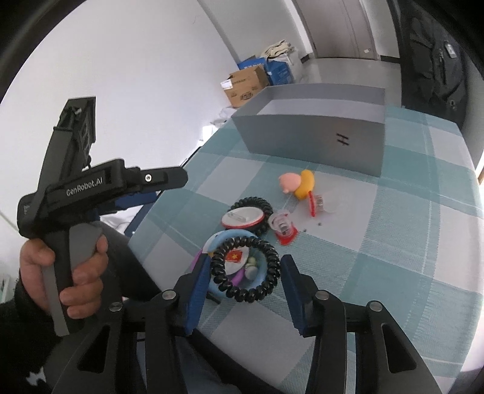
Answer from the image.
Where along the depth axis is the open grey box at (314,136), counting from the camera? (in metres) -> approximately 0.166 m
Find the true width of the pink pig clip at (290,180). (in metres) -> approximately 0.031 m
